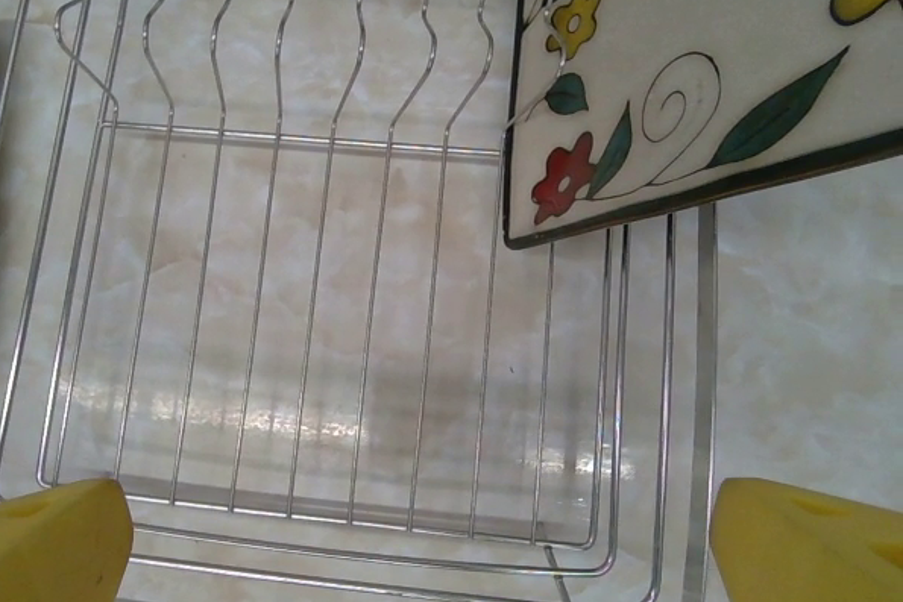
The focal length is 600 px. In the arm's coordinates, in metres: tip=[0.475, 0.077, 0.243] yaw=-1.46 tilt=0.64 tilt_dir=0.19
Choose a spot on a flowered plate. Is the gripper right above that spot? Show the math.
Flowered plate: at (691, 50)
Where the gripper would land: (445, 430)
Gap right in the picture ≈ 0.094 m
Gap up in the picture ≈ 0.138 m
Picture right, in the arm's axes = (cos(yaw), sin(yaw)) = (cos(-1.46), sin(-1.46)) = (0.111, -0.994)
Picture up, in the arm's axes = (-sin(yaw), cos(yaw)) = (0.994, 0.111)
Move = gap right × picture right + gap up × picture up = 0.094 × (0.111, -0.994) + 0.138 × (0.994, 0.111) = (0.148, -0.078) m
New position = tip + move = (0.475, 0.077) + (0.148, -0.078) = (0.623, -0.001) m
Length of the move = √(0.148² + (-0.078)²) = 0.167 m
Lined up (within 0.02 m)? 0.167 ≥ 0.02, so no
